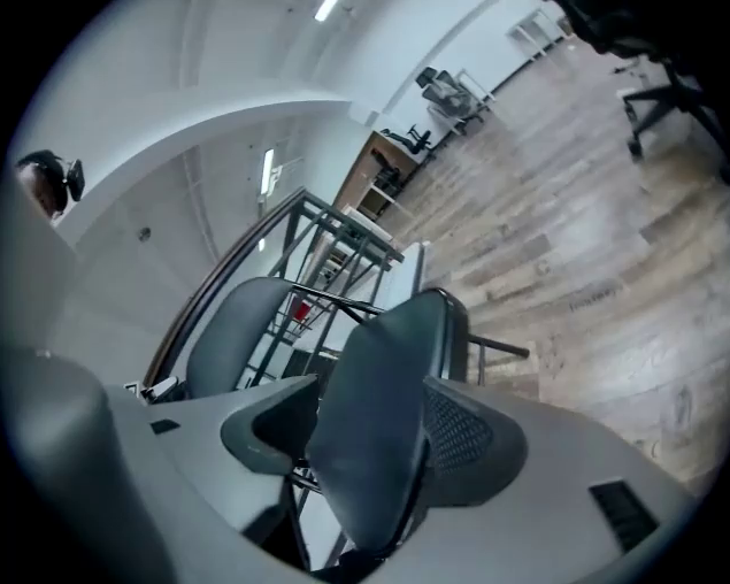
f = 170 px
the spot at pixel 351,141 depth (from camera) - 3.44 m
Euclidean distance the spot at pixel 344,228 to the spot at pixel 290,181 - 5.12 m
the spot at pixel 346,154 camera depth - 3.73 m
direct distance the spot at pixel 214,217–the spot at pixel 427,219 - 4.39 m
true distance the spot at pixel 346,154 to the spot at pixel 316,202 - 3.91 m
camera distance the spot at pixel 214,217 minus the spot at pixel 427,219 - 1.47 m
